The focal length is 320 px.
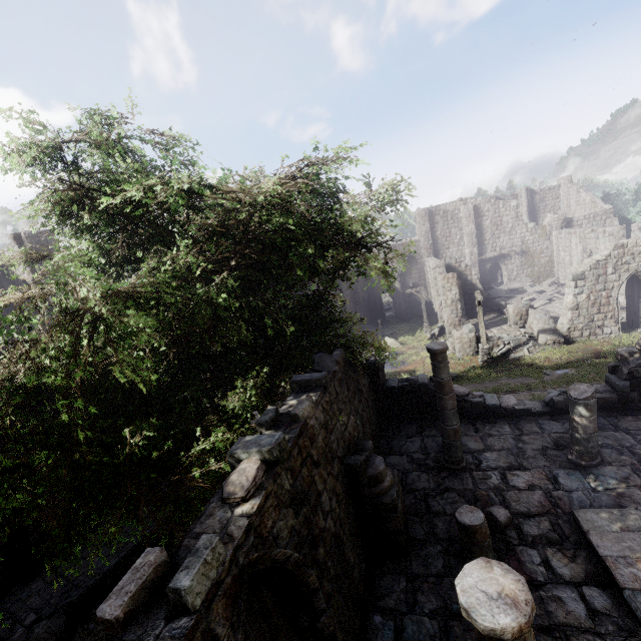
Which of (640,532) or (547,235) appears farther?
(547,235)

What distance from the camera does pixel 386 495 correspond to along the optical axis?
742 cm

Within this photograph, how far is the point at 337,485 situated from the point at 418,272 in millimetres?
38188

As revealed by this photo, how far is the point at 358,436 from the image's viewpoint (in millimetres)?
8555

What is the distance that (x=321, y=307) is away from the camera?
8.93 meters

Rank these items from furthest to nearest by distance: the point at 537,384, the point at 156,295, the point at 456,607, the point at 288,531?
the point at 537,384 > the point at 456,607 > the point at 156,295 > the point at 288,531

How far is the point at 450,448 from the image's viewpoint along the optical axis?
383 inches

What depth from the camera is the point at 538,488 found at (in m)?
8.56

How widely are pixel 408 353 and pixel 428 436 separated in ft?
50.2

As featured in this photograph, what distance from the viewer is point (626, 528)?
264 inches

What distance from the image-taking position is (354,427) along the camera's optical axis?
322 inches

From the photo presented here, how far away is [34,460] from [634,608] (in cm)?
1117

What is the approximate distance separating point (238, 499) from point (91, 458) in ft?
12.8

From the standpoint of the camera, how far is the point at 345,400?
7.98 m

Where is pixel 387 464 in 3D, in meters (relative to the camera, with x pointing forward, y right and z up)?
(10.74, 2.23, -4.82)

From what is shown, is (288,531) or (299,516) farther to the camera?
(299,516)

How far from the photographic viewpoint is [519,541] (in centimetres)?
732

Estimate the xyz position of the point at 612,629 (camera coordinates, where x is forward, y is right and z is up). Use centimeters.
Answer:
(543, 495, -524)

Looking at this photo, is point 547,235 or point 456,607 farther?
point 547,235

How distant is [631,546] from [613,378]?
6.25m

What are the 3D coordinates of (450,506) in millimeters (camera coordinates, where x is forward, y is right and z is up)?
(8664, 3506, -5022)

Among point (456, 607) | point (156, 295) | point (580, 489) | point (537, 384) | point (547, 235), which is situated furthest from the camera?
point (547, 235)

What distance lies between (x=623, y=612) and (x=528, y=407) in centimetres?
658
